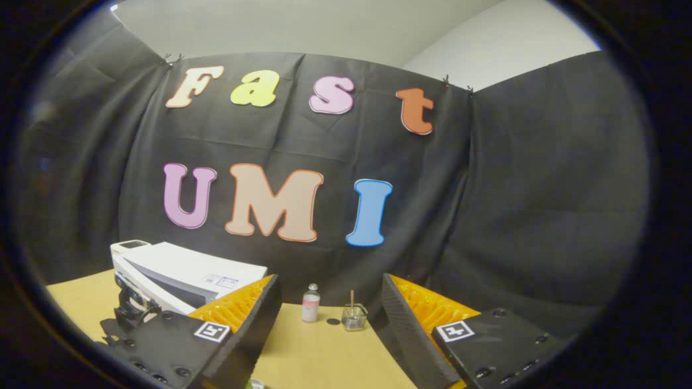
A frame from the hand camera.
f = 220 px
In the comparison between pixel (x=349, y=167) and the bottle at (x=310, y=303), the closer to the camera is the bottle at (x=310, y=303).
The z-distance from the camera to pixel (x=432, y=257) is 897 millimetres.
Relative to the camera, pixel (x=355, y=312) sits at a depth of 678 millimetres.
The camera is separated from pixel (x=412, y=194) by 907 millimetres.
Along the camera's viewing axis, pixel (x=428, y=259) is 901 millimetres out.
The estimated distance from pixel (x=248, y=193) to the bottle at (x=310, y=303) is 526 millimetres.
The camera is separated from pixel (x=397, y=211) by 891 millimetres.
